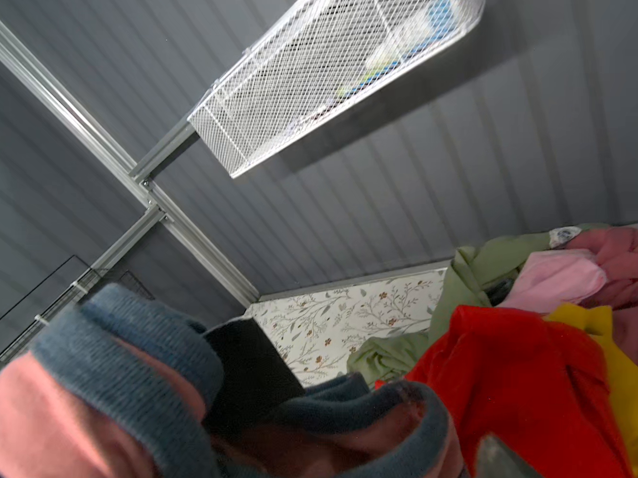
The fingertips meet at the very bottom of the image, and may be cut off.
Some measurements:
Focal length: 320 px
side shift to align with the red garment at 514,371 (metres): 0.17 to the right
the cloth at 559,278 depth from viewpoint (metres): 0.37
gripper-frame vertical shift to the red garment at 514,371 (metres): 0.11 down
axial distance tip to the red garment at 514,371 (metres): 0.14
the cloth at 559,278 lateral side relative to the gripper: right
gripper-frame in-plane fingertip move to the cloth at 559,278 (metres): 0.28 to the right / 0.09 down
